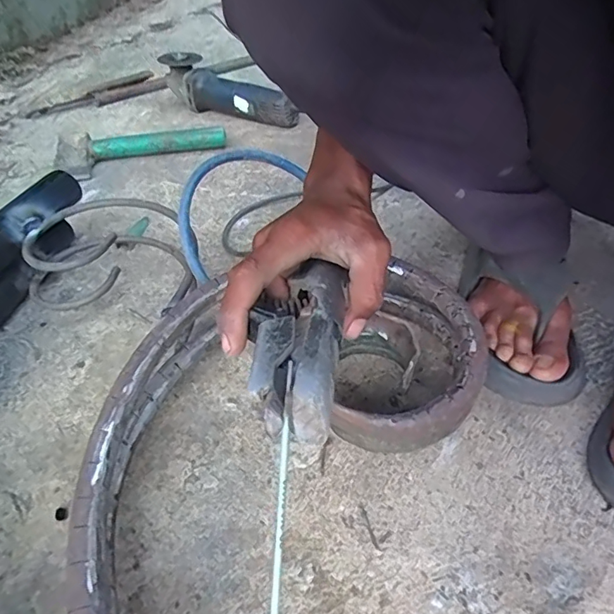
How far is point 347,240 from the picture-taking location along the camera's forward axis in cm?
31.2

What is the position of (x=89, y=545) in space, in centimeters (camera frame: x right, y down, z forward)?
(-11.9, 13.1, 27.6)

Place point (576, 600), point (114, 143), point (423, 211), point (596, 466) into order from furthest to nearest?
1. point (114, 143)
2. point (423, 211)
3. point (596, 466)
4. point (576, 600)

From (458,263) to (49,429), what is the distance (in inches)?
17.74

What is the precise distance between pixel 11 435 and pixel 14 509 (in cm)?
7.2

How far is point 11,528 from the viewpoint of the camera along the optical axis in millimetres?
367

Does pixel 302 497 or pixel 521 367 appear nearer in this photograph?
pixel 302 497

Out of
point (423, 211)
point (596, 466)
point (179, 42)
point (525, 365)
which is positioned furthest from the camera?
point (179, 42)

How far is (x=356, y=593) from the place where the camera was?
0.33 metres

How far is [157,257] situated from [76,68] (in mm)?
885

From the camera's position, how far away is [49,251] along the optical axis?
569 mm

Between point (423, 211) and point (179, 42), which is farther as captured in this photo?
point (179, 42)

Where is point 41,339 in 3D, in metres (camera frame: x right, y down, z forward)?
(-0.270, 0.033, 0.512)

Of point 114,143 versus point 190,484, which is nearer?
point 190,484

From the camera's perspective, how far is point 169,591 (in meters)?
0.33

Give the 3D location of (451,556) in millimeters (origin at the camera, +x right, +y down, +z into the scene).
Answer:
(98, 169, 341)

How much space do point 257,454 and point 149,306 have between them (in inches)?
8.99

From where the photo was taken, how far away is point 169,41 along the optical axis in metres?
1.41

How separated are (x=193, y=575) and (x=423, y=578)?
6.02 inches

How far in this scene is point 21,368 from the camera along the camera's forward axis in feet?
1.58

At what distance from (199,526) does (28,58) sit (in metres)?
1.37

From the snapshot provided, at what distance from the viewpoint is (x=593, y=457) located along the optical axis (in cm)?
38.3

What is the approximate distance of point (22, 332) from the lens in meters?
0.52
